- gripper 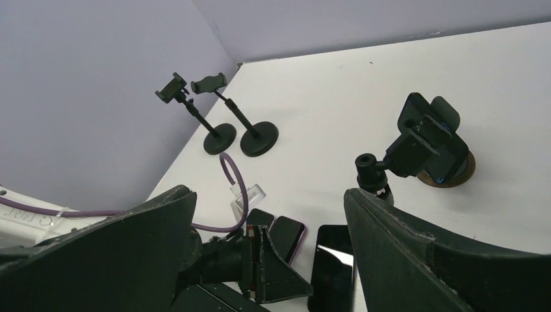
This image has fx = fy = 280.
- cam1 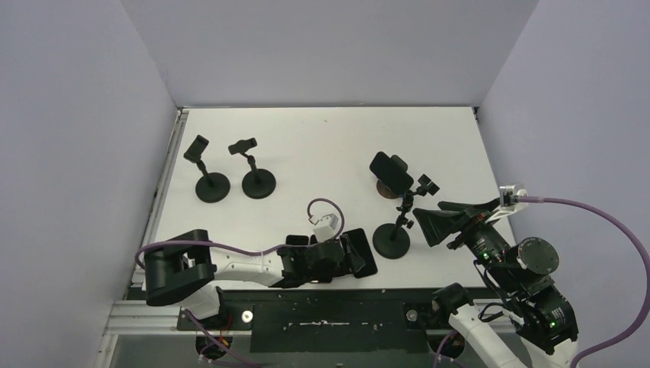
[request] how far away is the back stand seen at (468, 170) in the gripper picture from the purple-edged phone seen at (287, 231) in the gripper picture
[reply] 33 cm
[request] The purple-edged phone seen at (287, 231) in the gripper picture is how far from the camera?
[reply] 54 cm
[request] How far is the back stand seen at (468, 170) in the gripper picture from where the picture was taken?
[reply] 45 cm
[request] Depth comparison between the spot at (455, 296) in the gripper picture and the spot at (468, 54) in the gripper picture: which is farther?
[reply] the spot at (468, 54) in the gripper picture
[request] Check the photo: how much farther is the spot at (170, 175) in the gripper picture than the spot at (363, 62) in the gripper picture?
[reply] 12 cm
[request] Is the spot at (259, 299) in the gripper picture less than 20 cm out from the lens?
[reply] no
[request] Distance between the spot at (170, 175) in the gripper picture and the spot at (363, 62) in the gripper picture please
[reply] 65 cm
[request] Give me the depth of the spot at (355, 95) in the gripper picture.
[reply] 69 cm
